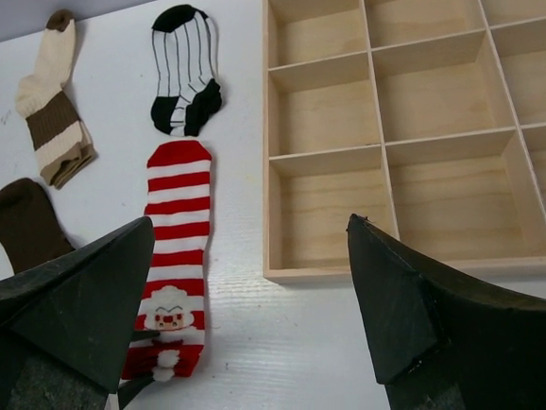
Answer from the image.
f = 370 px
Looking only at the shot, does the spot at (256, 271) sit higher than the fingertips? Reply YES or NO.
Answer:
NO.
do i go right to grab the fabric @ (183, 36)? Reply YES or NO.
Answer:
NO.
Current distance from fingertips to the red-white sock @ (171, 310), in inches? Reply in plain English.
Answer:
About 10.5 in from the red-white sock @ (171, 310).
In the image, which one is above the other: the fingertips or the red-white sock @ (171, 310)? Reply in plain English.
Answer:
The fingertips appear above the red-white sock @ (171, 310) in the image.
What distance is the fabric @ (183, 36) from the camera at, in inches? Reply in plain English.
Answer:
20.2 in, roughly.
